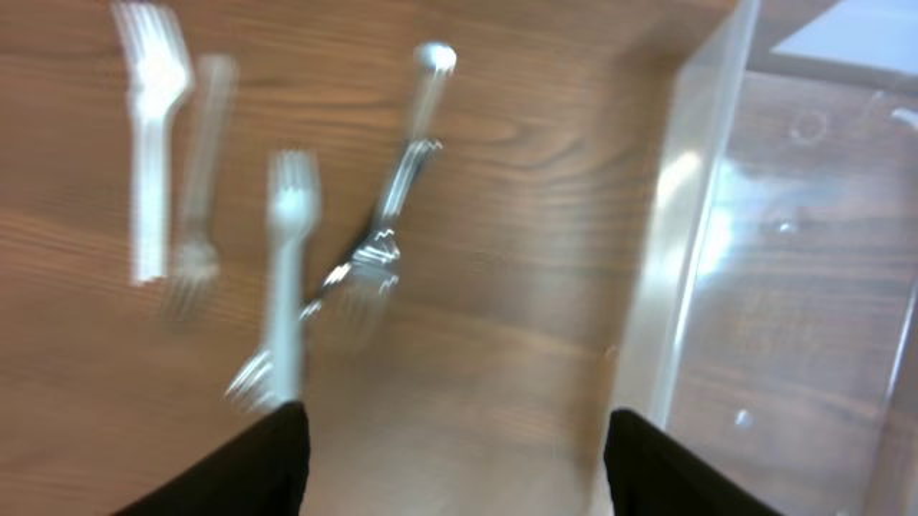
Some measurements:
Determine the left-right offset of the white plastic fork at pixel (161, 88) from the fingertips. Answer in meters.

Maybe 0.194 m to the left.

From the camera, how far is the white plastic fork at pixel (161, 88) in meters?

I'd say 0.298 m.

how about the white plastic fork at pixel (161, 88), up or down from the gripper axis in the gripper cam?

Head up to aim at the white plastic fork at pixel (161, 88).

